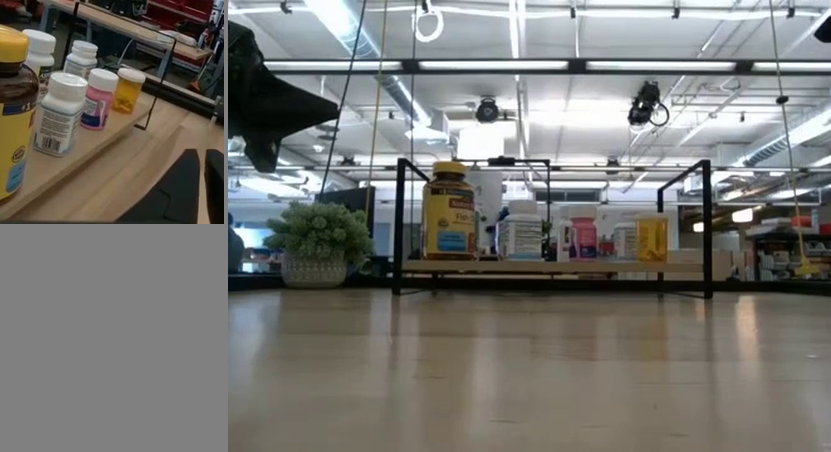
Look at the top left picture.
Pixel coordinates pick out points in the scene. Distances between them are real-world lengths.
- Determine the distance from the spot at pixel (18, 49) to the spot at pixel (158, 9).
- 435 centimetres
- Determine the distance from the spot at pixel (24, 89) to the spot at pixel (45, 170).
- 12 centimetres
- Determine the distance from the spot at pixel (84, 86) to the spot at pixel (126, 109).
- 18 centimetres
